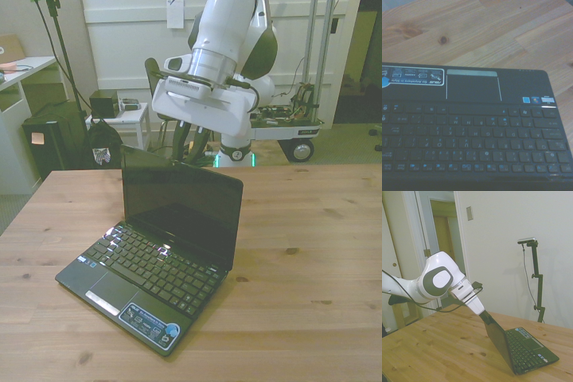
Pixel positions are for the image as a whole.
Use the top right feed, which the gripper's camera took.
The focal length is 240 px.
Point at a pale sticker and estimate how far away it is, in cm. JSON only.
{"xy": [408, 76], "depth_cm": 36.9}
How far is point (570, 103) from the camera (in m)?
0.398
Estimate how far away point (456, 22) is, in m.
0.474
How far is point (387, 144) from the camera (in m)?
0.310
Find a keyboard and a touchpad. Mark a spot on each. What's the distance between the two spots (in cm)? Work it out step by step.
Keyboard: pixel (461, 139), depth ≈ 32.3 cm
Touchpad: pixel (472, 88), depth ≈ 36.9 cm
Offset across the image ≈ 7.2 cm
Depth offset = 36.9 − 32.3 = 4.6 cm
Total distance = √(offset across the image² + depth offset²) = √(7.2² + 4.6²) = 8.5 cm
